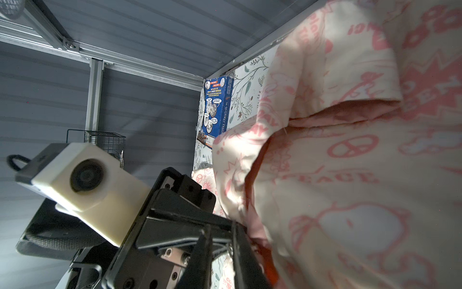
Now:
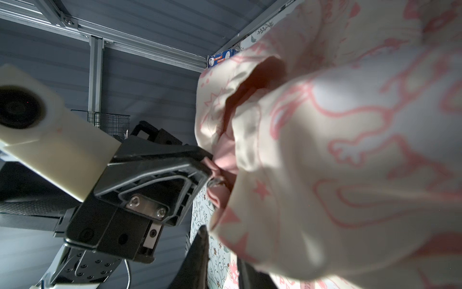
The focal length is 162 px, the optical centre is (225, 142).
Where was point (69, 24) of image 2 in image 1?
[71, 47]
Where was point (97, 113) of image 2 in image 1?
[95, 132]
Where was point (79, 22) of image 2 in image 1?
[81, 45]
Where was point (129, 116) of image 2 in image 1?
[126, 136]
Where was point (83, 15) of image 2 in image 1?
[85, 39]
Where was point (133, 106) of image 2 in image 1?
[130, 124]
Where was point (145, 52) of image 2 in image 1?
[144, 72]
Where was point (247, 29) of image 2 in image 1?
[242, 57]
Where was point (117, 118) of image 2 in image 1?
[114, 136]
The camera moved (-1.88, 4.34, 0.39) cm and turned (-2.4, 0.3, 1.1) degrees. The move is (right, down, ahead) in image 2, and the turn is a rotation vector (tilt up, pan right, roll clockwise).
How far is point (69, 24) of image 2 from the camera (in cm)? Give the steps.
Match in image 1: (71, 47)
Lens distortion: small, but non-square pixels can throw off triangulation
Depth by eye ≈ 47.4 cm
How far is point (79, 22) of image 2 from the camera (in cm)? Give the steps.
Match in image 1: (81, 45)
Lens distortion: small, but non-square pixels can throw off triangulation
Depth by eye ≈ 48.0 cm
